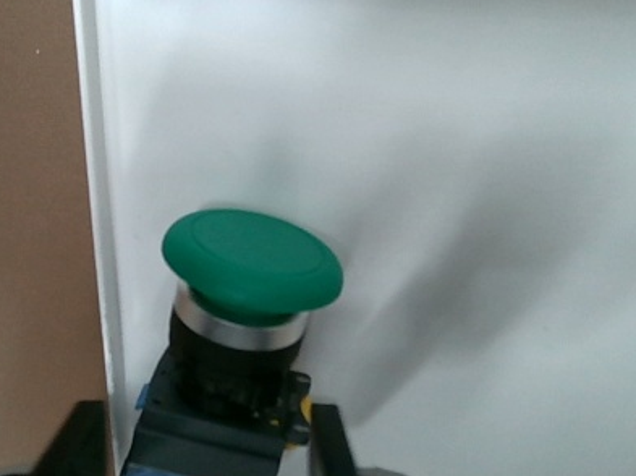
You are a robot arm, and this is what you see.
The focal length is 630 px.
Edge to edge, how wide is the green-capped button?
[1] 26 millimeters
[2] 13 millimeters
1
